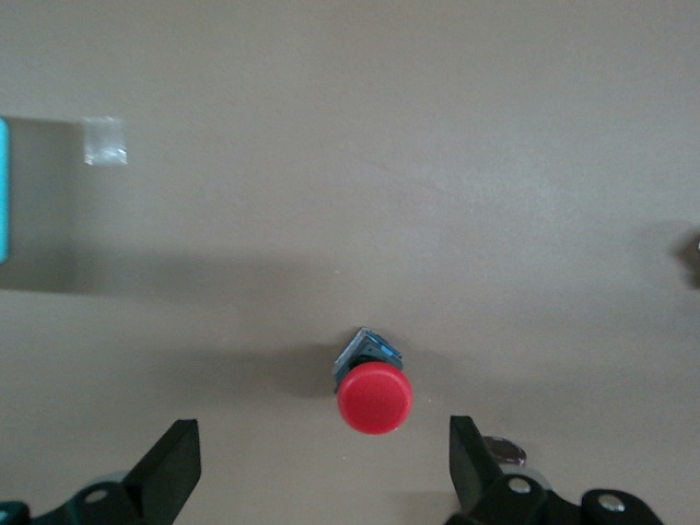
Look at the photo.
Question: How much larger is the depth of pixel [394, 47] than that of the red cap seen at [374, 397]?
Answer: Pixel [394, 47] sits 5.8 cm further back.

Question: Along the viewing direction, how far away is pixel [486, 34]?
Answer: I'd estimate 27.7 cm.

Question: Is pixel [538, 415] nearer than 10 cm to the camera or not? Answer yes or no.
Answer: No.

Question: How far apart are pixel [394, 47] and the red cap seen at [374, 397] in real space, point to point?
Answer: It's about 21.8 cm.

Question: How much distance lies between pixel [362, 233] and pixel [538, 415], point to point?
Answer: I'd say 18.1 cm.

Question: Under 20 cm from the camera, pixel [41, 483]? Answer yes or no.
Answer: No.

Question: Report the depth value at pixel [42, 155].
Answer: About 27.0 cm from the camera.

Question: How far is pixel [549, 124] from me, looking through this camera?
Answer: 28.4 cm from the camera.

